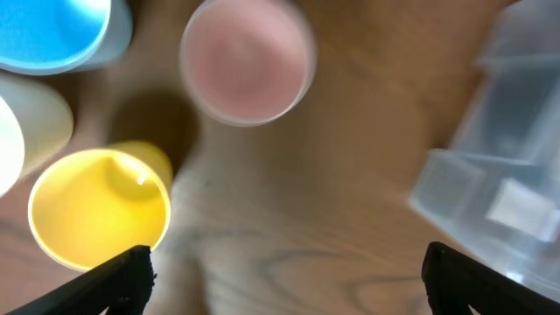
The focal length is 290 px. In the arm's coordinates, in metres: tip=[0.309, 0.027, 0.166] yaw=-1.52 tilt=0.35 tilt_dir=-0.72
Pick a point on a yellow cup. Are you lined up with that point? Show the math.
Yellow cup: pixel (100, 209)
Where the gripper would land: (234, 154)
Gap right in the picture ≈ -0.108 m
Gap up in the picture ≈ -0.035 m
Picture right, in the arm's axes = (cos(yaw), sin(yaw)) = (cos(-1.52), sin(-1.52)) = (0.051, -0.999)
Picture up, in the arm's axes = (-sin(yaw), cos(yaw)) = (0.999, 0.051)
Move = gap right × picture right + gap up × picture up = -0.108 × (0.051, -0.999) + (-0.035) × (0.999, 0.051) = (-0.040, 0.106) m
New position = tip + move = (0.309, 0.027) + (-0.040, 0.106) = (0.269, 0.133) m
Distance to move = √((-0.040)² + 0.106²) = 0.113 m
Lined up (within 0.02 m)? 0.113 ≥ 0.02, so no
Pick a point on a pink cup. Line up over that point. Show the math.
Pink cup: pixel (248, 58)
Where the gripper would land: (234, 154)
Gap right in the picture ≈ 0.013 m
Gap up in the picture ≈ 0.086 m
Picture right, in the arm's axes = (cos(yaw), sin(yaw)) = (cos(-1.52), sin(-1.52)) = (0.051, -0.999)
Picture up, in the arm's axes = (-sin(yaw), cos(yaw)) = (0.999, 0.051)
Move = gap right × picture right + gap up × picture up = 0.013 × (0.051, -0.999) + 0.086 × (0.999, 0.051) = (0.087, -0.009) m
New position = tip + move = (0.309, 0.027) + (0.087, -0.009) = (0.396, 0.018) m
Distance to move = √(0.087² + (-0.009)²) = 0.087 m
Lined up already (within 0.02 m)? 0.087 ≥ 0.02, so no
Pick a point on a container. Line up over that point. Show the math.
Container: pixel (63, 35)
Where the gripper would land: (234, 154)
Gap right in the picture ≈ -0.128 m
Gap up in the picture ≈ 0.098 m
Picture right, in the arm's axes = (cos(yaw), sin(yaw)) = (cos(-1.52), sin(-1.52)) = (0.051, -0.999)
Picture up, in the arm's axes = (-sin(yaw), cos(yaw)) = (0.999, 0.051)
Move = gap right × picture right + gap up × picture up = -0.128 × (0.051, -0.999) + 0.098 × (0.999, 0.051) = (0.091, 0.133) m
New position = tip + move = (0.309, 0.027) + (0.091, 0.133) = (0.400, 0.160) m
Distance to move = √(0.091² + 0.133²) = 0.161 m
Lined up already (within 0.02 m)? 0.161 ≥ 0.02, so no
